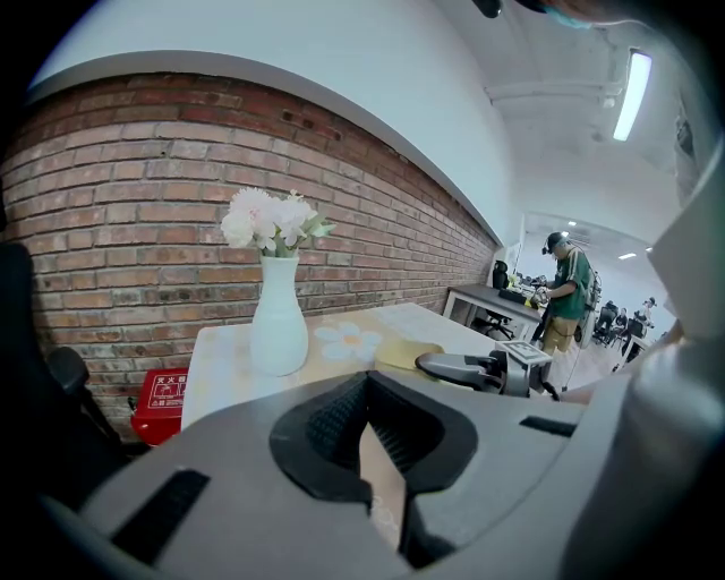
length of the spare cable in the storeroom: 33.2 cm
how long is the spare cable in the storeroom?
the spare cable in the storeroom is 33.2 cm long.
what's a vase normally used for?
holding flowers
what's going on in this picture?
a gripper is held near a table with a white vase of pale flowers by a brick wall, while a person in a green shirt stands in the background.
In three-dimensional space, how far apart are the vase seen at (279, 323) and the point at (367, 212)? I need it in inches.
24.4 inches
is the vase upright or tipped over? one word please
upright
